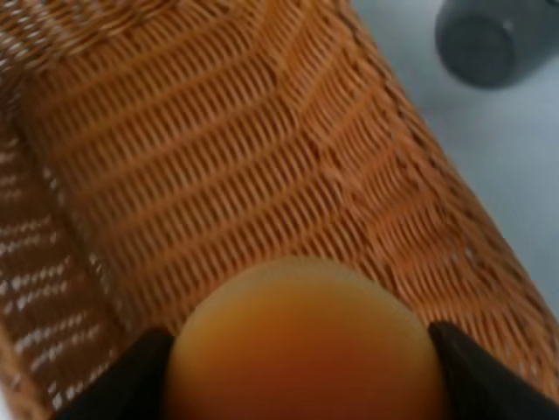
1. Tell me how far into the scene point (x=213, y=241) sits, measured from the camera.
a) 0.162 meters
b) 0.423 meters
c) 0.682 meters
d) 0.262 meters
d
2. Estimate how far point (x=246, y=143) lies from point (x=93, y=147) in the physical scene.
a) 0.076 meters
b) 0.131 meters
a
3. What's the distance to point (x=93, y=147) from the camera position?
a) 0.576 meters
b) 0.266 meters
b
